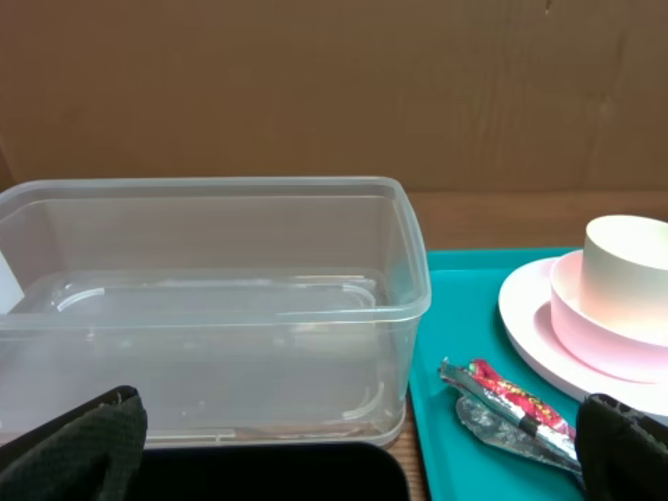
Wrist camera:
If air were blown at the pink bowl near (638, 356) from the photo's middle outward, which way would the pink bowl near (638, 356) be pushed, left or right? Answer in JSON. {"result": "right"}
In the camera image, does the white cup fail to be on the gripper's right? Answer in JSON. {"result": "no"}
